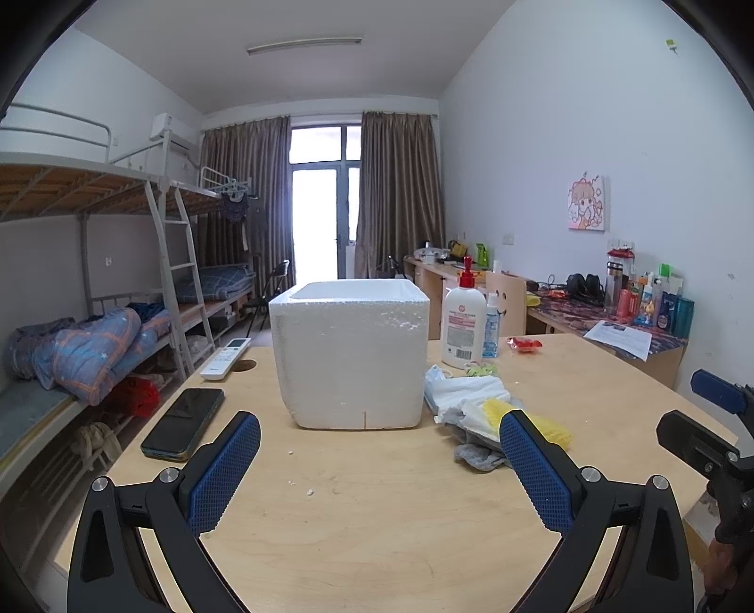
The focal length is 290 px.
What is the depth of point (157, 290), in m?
1.512
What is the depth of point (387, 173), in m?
3.264
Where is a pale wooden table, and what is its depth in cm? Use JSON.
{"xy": [377, 509], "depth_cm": 22.2}
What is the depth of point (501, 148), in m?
1.869
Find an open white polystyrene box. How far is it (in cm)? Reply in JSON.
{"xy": [351, 359], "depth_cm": 30.6}
